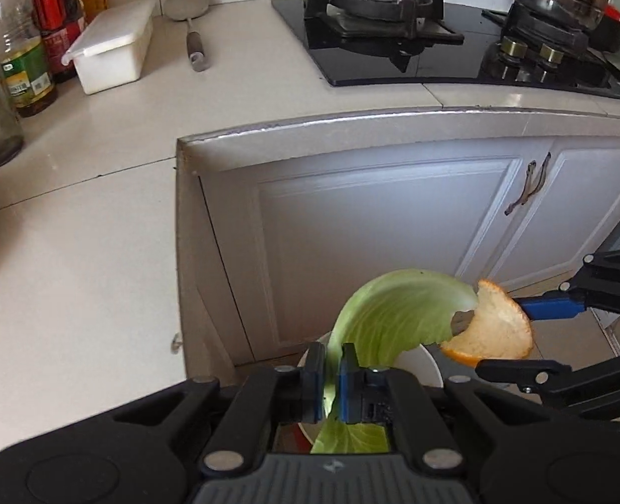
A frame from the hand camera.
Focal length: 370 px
<question>For this image, is the camera closer to point x=503, y=300 or not, when compared with point x=410, y=420?</question>
<answer>Nope</answer>
<question>Along the viewing direction, how far away is point x=450, y=15? Reply in plain English.</question>
<answer>Measured from the camera, point x=450, y=15 is 64.6 centimetres away.</answer>
<question>I'm checking: point x=324, y=286 further than 40 centimetres from the camera?</question>
<answer>Yep</answer>
<question>So is point x=248, y=129 further from the camera than 26 centimetres, would you say?</question>
<answer>Yep</answer>
<question>What distance is point x=394, y=418 from the camera at? Reply in plain English.</question>
<answer>The estimated depth of point x=394, y=418 from the camera is 7.7 centimetres.</answer>
